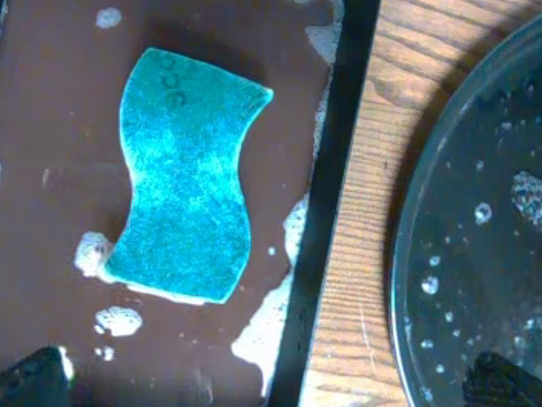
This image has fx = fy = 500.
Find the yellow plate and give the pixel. Yellow plate not found
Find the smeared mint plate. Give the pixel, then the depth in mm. Not in the image
